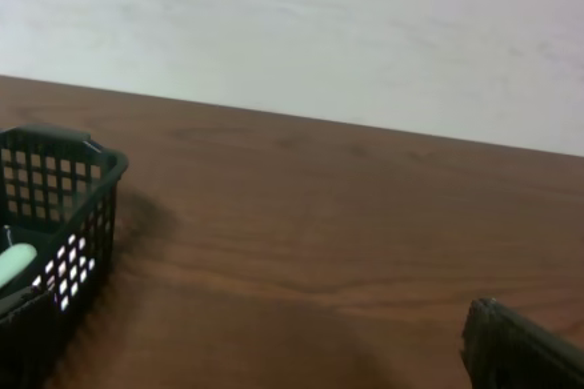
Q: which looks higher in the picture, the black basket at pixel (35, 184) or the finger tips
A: the black basket at pixel (35, 184)
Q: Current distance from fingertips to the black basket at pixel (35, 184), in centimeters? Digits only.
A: 29.3
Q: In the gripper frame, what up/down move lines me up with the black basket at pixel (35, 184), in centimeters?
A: 7.8 down
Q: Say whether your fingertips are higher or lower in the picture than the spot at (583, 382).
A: higher
